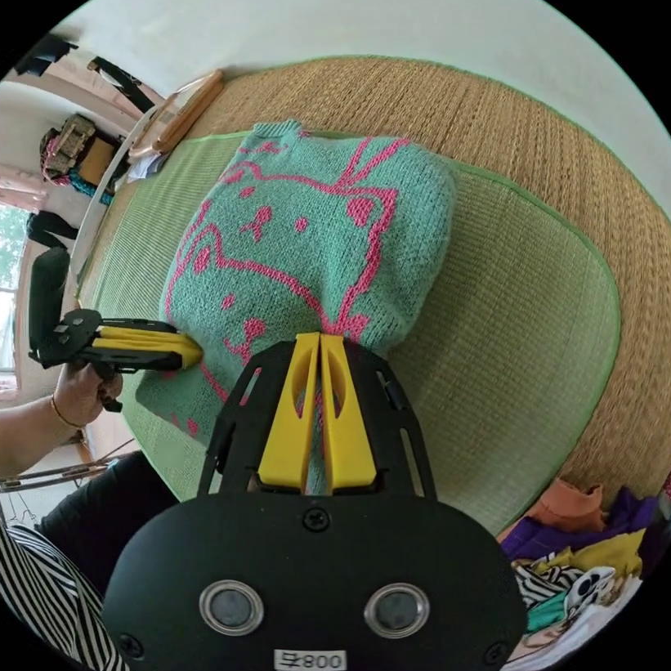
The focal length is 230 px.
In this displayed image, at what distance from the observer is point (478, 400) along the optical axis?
20.1cm

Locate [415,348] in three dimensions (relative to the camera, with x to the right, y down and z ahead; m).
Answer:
(0.081, 0.013, 0.226)

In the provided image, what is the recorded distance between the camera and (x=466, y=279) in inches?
8.36

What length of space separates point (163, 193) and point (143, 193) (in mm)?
176

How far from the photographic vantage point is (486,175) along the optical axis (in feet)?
0.671

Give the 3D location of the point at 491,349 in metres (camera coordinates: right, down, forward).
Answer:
(0.157, 0.012, 0.201)

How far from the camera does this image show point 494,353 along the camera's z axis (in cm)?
20.0

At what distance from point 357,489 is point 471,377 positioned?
0.645 feet

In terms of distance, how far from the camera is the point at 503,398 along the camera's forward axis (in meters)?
0.193

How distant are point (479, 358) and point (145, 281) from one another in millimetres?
617

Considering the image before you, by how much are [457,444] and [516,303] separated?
0.157 meters

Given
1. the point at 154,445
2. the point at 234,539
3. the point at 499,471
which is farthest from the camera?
the point at 154,445

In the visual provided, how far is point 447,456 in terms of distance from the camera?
0.205 m

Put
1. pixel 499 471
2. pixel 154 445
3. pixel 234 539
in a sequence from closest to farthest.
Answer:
pixel 234 539, pixel 499 471, pixel 154 445

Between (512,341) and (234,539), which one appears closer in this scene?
(234,539)

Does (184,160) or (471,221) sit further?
(184,160)

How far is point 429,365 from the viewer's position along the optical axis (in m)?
0.220

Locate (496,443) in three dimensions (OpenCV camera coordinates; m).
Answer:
(0.170, 0.109, 0.189)

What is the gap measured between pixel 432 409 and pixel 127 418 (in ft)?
2.070

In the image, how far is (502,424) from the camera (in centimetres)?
19.0

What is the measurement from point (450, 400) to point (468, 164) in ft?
0.917

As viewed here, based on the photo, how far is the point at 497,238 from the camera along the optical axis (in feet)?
0.656

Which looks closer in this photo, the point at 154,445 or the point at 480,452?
the point at 480,452
